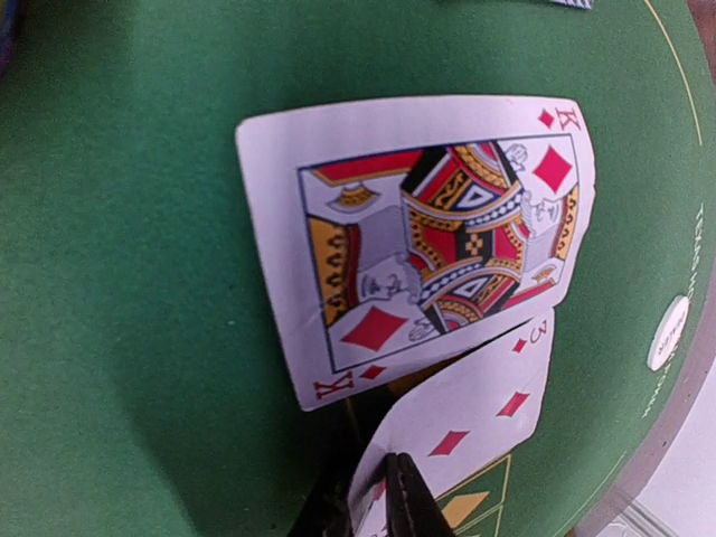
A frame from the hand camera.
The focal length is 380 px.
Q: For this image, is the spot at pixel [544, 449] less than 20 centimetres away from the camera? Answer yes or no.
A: Yes.
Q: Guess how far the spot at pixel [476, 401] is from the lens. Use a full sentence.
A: The distance from the camera to the spot at pixel [476, 401] comes out to 10.0 centimetres.
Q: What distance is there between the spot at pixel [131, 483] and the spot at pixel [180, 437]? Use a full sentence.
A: distance from the spot at pixel [131, 483] to the spot at pixel [180, 437] is roughly 2.1 centimetres
